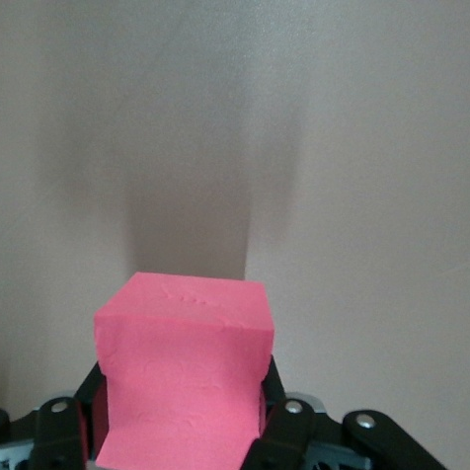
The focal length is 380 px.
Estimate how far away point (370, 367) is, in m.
0.242
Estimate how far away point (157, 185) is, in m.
0.221
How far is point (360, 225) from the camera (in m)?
0.226
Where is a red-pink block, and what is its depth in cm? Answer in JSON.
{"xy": [184, 343], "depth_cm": 12.7}
